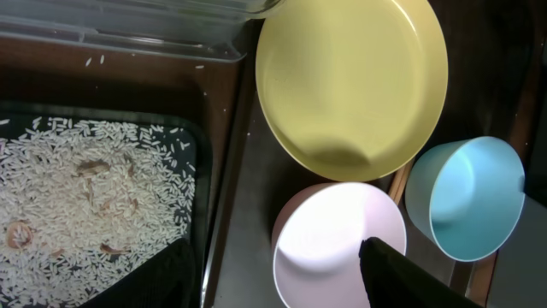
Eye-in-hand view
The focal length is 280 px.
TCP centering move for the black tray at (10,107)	17.8 cm left, 1.9 cm up.
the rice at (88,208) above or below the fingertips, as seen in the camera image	Above.
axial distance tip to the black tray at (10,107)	10.9 cm.
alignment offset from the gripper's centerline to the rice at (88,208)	13.7 cm left, 5.2 cm down.
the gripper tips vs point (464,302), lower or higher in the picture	Higher.
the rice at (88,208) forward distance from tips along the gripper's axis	9.3 cm.
